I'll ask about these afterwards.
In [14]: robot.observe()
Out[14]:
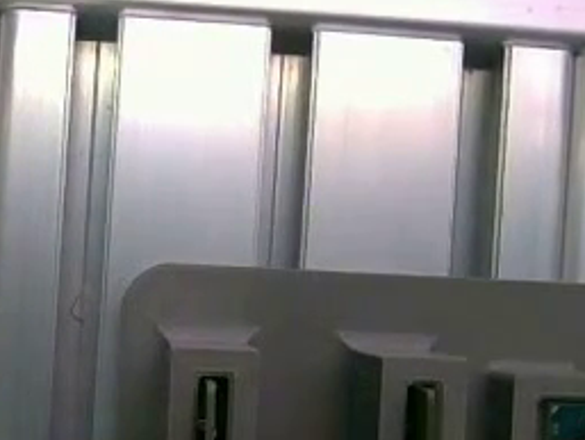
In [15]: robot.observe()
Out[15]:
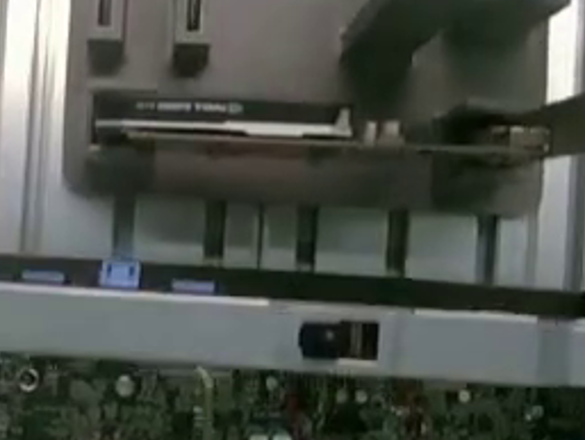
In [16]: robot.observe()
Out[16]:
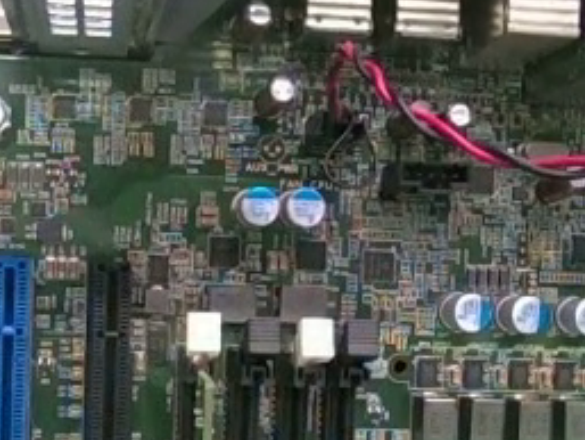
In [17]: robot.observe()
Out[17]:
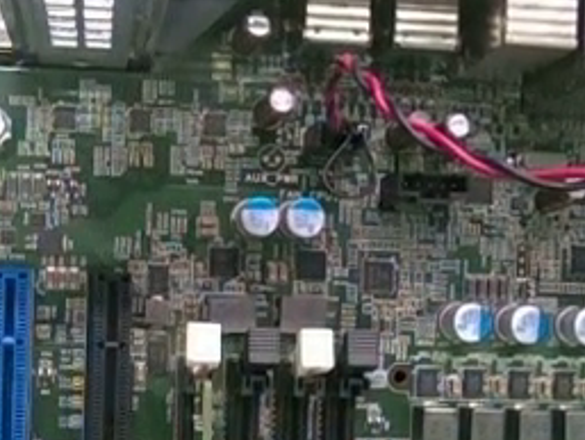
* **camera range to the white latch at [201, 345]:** 0.169 m.
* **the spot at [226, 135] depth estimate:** 0.193 m.
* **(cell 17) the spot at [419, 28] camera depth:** 0.187 m.
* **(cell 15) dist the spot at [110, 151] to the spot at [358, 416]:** 0.147 m.
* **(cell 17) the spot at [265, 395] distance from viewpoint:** 0.186 m.
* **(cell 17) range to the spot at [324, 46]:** 0.186 m.
